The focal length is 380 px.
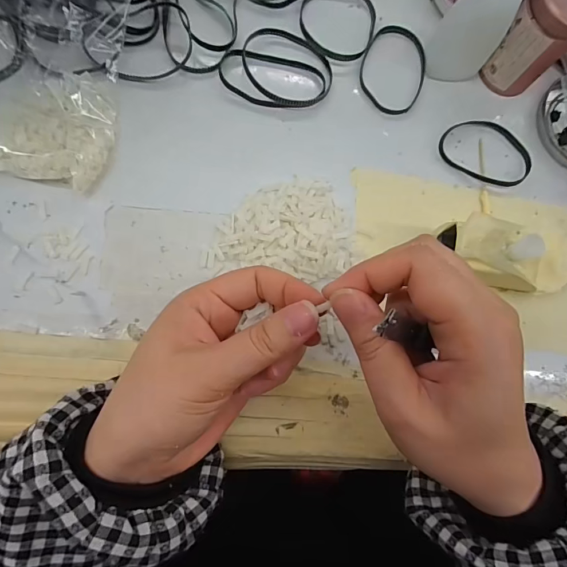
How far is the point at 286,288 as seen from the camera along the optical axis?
0.618 feet

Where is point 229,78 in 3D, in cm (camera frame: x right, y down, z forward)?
(-3.6, -13.8, 26.7)

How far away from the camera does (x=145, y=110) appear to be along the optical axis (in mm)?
260

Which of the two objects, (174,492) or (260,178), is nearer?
(174,492)

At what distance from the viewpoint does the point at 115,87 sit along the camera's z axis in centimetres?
25.7

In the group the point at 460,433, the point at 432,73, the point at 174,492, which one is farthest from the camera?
the point at 432,73

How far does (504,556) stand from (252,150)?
0.26m

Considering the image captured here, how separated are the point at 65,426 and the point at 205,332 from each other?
3.11 inches

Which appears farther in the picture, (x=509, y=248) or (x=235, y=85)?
(x=235, y=85)

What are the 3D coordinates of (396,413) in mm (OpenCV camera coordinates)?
(47, 54, 152)

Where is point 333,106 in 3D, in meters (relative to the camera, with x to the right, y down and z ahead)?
(0.036, -0.125, 0.277)

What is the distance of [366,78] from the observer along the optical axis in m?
0.28

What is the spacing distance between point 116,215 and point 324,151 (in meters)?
0.15

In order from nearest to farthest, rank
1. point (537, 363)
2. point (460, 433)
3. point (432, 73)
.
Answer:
point (460, 433) → point (537, 363) → point (432, 73)

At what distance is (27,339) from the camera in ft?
0.74

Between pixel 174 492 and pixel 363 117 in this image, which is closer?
pixel 174 492

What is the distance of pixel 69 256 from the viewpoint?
0.783 feet

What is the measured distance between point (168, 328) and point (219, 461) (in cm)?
8.7

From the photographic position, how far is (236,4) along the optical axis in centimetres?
28.0

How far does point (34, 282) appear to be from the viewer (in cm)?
23.4

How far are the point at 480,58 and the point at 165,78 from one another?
8.77 inches

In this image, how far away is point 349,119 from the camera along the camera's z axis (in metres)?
0.28

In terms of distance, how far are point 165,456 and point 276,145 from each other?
20.6cm
